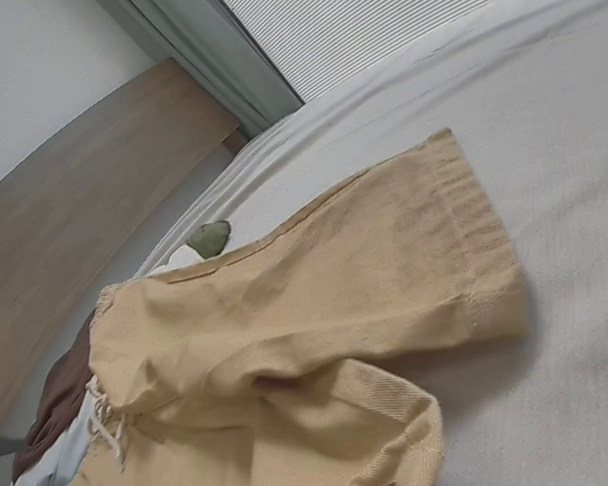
What's the extra depth of the point at <398, 69> beyond the point at <522, 425>? Reply in plain English.
=> Seen from the camera, the point at <398, 69> lies further off than the point at <522, 425> by about 59 cm.
What's the length of the vector from the point at <340, 359> to the point at <603, 157>? Reply in plain English.
=> The vector from the point at <340, 359> to the point at <603, 157> has a length of 16 cm.
Could you work out the distance between the point at <518, 68> and the point at <522, 425>? Reply in plain English.
=> A straight line from the point at <518, 68> to the point at <522, 425> would be 34 cm long.
Give me the depth of the point at <437, 105>. Reply in plain English.
=> The point at <437, 105> appears at a camera distance of 36 cm.
How much is the distance from the point at <398, 69> to the point at <437, 105>? Reply in plain English.
=> Measured in 3D, the distance from the point at <398, 69> to the point at <437, 105> is 37 cm.
Who is nearer to the camera, the point at <603, 157> or the point at <231, 35>? Reply in plain English.
=> Between the point at <603, 157> and the point at <231, 35>, the one closer to the camera is the point at <603, 157>.
